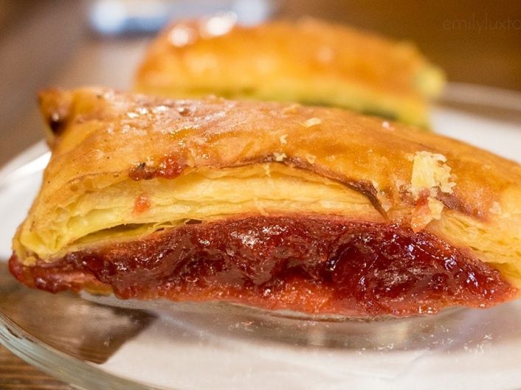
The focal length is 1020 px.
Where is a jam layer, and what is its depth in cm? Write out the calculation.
Position in the image: (283, 267)
Opposite edges: (10, 260), (516, 290)
Apparent size = √((516 - 10)² + (290 - 260)²) = 507 px
True size ≈ 10.0 cm
Depth = focal length × true size / apparent size = 1020 × 10.0 / 507 = 20.1 cm
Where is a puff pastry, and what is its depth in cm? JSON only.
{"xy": [280, 211], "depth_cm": 19.8}
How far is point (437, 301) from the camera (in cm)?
20.1
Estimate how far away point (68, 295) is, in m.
0.20
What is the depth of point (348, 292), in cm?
20.1
